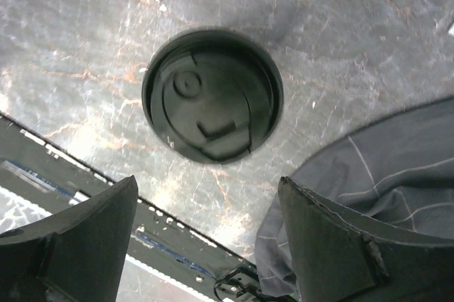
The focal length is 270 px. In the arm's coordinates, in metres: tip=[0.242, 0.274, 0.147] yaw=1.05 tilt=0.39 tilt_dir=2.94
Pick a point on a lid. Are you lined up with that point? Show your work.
Lid: at (212, 85)
Where the gripper would land: (214, 154)
Gap right in the image ≈ -0.001 m
Gap up in the image ≈ 0.046 m
Image right, in the arm's axes = (cos(yaw), sin(yaw)) = (cos(1.05), sin(1.05)) = (0.498, 0.867)
Image up, in the arm's axes = (-sin(yaw), cos(yaw)) = (-0.867, 0.498)
Move = gap right · image right + gap up · image up = -0.001 · (0.498, 0.867) + 0.046 · (-0.867, 0.498) = (-0.040, 0.022) m
Target = tip + move = (0.242, 0.274) + (-0.040, 0.022) = (0.202, 0.296) m
Distance to move = √((-0.040)² + 0.022²) = 0.046 m
Lined up (within 0.02 m)? 0.046 ≥ 0.02, so no
